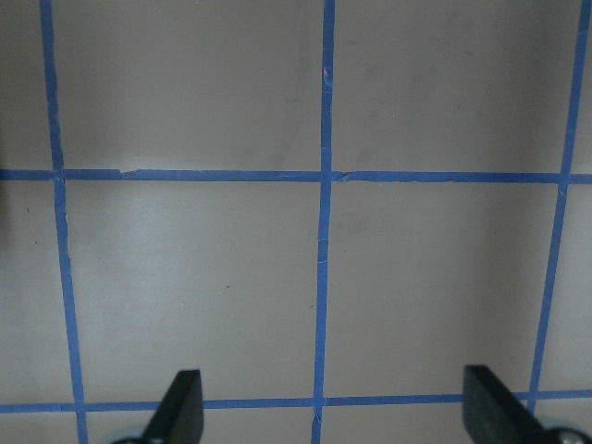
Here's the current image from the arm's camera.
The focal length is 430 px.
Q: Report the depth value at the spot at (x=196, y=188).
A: 40.4 centimeters.
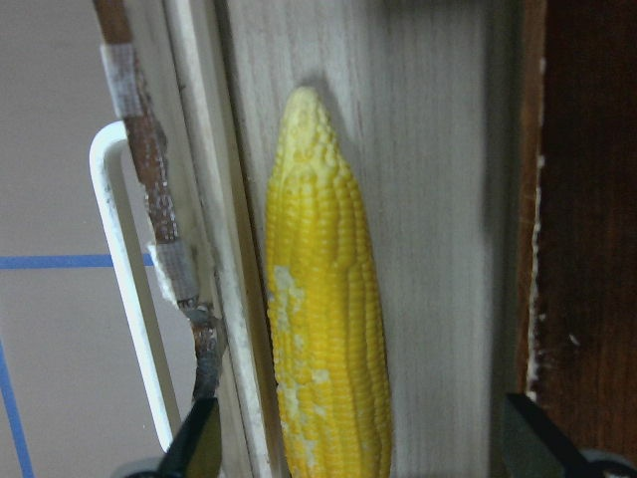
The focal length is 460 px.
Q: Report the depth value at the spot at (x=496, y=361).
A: 19.6 centimeters.
